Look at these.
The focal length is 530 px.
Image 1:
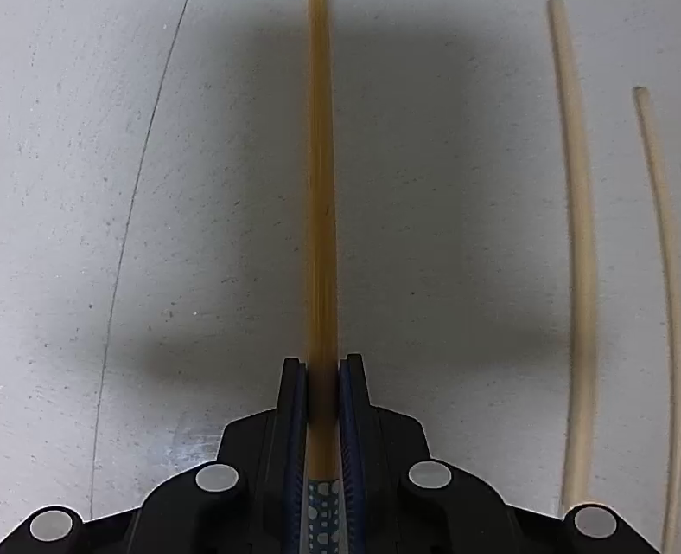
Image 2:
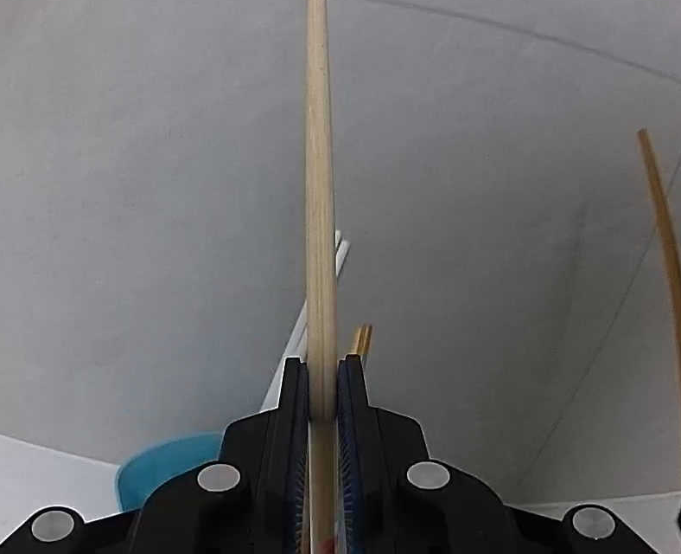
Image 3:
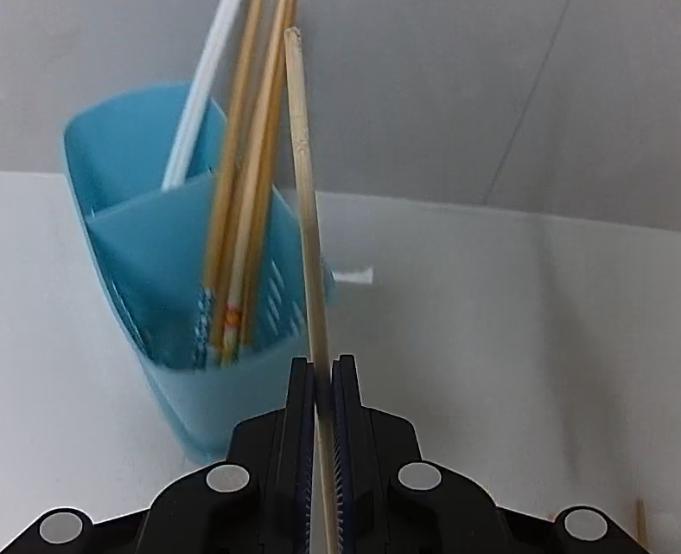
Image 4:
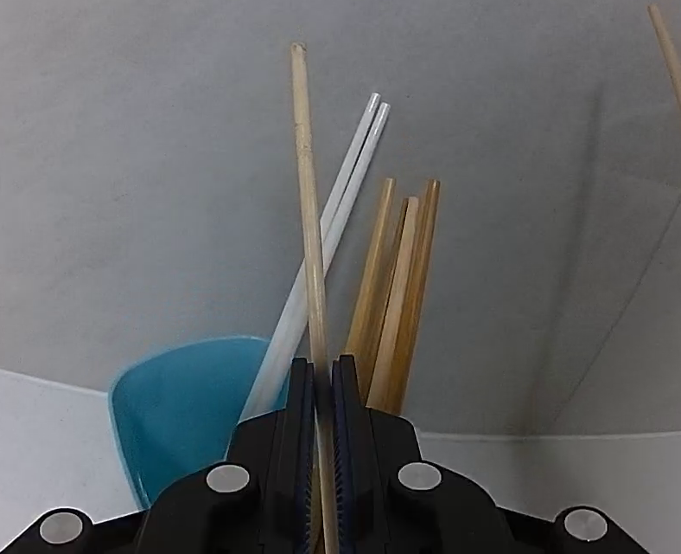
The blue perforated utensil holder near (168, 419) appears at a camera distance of 22.8 centimeters.
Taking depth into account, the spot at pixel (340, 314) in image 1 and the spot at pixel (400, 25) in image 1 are 8.9 centimeters apart.
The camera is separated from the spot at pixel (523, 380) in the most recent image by 32.7 centimeters.
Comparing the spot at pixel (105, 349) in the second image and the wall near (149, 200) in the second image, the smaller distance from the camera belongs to the wall near (149, 200) in the second image.
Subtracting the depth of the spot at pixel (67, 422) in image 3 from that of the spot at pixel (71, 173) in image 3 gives -5.9 centimeters.
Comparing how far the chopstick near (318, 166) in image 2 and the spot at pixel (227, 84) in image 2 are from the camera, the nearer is the chopstick near (318, 166) in image 2.
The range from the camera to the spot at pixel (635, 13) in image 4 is 18.6 centimeters.
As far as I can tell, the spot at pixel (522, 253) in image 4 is 26.6 centimeters from the camera.
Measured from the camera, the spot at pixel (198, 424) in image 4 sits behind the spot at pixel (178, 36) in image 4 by 3.8 centimeters.
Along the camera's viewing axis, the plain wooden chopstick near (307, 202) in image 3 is 13.5 centimeters out.
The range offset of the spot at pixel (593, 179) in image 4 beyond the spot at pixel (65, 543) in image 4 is 17.4 centimeters.
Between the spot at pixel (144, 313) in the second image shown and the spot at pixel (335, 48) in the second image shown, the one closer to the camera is the spot at pixel (335, 48) in the second image shown.
